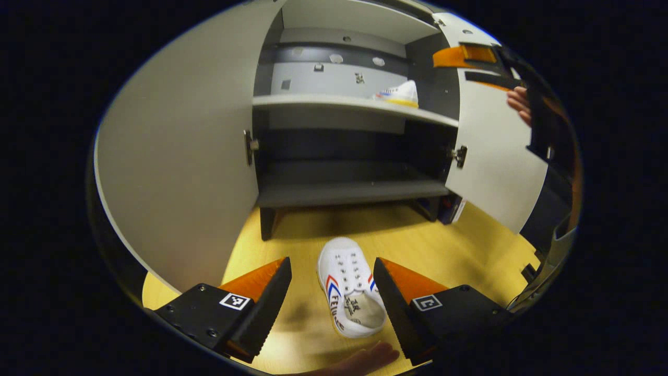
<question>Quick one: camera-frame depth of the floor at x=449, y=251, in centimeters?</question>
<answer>29.5 cm</answer>
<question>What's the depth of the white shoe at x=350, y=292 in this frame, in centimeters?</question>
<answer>18.7 cm</answer>
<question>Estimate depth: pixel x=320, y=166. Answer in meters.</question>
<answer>0.460 m</answer>
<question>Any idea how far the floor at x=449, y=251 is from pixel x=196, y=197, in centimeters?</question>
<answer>45.4 cm</answer>
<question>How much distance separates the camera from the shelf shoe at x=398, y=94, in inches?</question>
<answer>10.6 in</answer>
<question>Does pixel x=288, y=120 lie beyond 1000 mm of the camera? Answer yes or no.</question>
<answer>No</answer>
